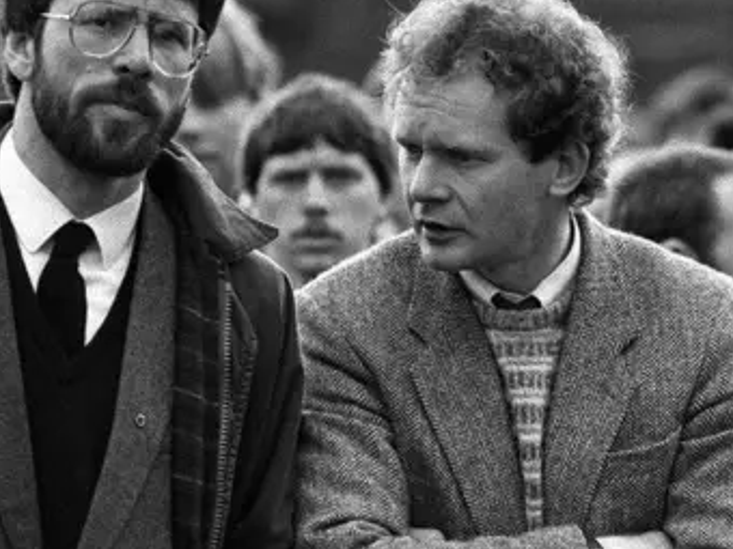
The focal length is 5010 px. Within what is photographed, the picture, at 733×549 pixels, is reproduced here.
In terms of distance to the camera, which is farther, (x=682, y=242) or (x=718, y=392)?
(x=682, y=242)

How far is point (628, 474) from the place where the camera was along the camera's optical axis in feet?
29.2

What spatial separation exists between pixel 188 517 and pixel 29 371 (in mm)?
376

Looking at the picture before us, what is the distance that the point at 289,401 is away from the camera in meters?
8.97

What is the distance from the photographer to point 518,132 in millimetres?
9048

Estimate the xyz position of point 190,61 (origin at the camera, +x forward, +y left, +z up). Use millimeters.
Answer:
(8789, 308, 375)

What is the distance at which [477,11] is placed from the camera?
910cm

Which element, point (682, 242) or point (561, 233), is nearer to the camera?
point (561, 233)

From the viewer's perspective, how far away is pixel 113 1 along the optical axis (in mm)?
8630

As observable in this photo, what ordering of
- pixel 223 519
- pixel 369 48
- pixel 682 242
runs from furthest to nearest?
pixel 369 48 > pixel 682 242 > pixel 223 519

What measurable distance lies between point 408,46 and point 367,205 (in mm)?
3371

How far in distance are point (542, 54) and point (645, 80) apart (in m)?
39.4

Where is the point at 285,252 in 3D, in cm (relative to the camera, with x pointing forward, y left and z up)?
(1244, 20, 5)

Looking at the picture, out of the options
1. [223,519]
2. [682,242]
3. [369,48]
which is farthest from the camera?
[369,48]

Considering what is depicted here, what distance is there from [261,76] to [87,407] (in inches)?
240

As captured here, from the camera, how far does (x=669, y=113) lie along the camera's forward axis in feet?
70.9

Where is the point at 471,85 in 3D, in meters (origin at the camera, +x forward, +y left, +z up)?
(9.02, -0.19, 0.34)

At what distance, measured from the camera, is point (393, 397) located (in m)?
9.03

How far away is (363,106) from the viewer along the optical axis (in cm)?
1281

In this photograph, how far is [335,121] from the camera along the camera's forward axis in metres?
12.6

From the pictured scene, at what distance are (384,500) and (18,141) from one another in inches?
35.9

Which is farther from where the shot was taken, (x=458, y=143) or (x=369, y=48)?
(x=369, y=48)

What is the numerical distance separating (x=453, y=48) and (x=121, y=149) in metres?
0.76
